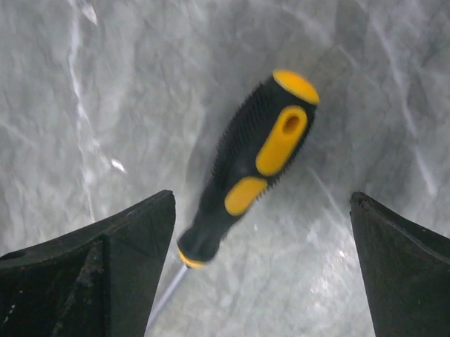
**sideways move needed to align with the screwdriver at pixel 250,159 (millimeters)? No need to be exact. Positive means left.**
3

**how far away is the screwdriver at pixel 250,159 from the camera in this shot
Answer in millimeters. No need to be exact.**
125

